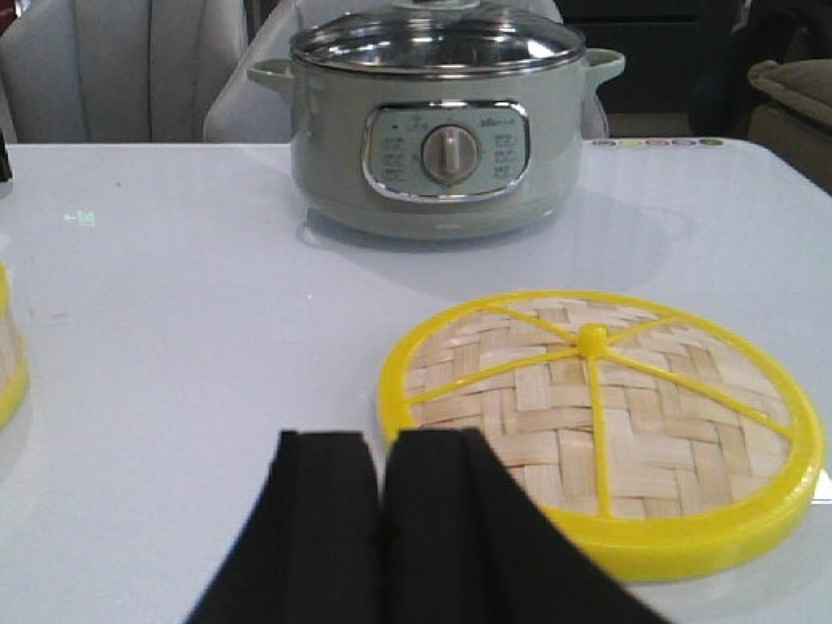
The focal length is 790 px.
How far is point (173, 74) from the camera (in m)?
1.481
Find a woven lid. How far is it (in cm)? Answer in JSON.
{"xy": [660, 437], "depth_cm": 35.6}
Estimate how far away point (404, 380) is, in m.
0.420
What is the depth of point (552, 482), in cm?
33.9
